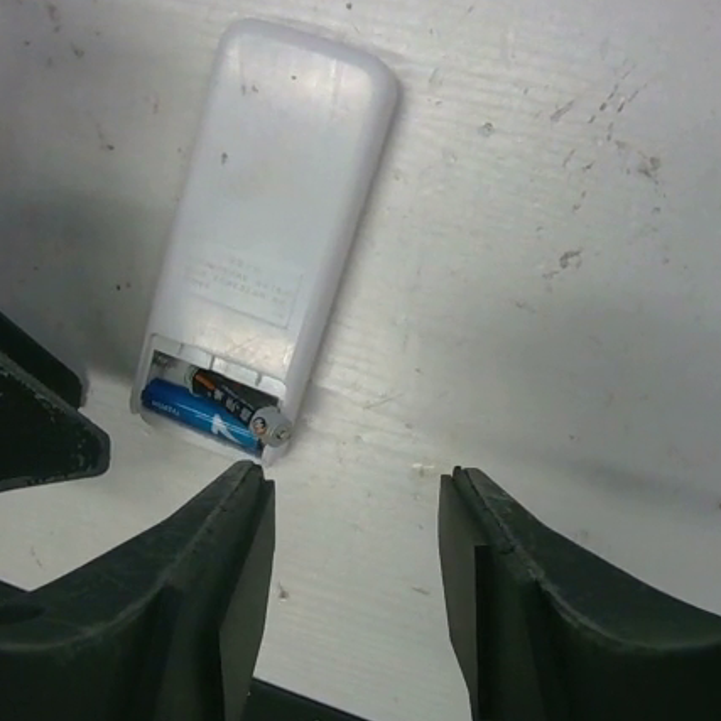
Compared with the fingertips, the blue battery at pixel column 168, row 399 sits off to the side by 6cm left.
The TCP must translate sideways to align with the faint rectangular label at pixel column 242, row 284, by 4cm left.
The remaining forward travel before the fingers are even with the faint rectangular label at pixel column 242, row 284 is 9cm.
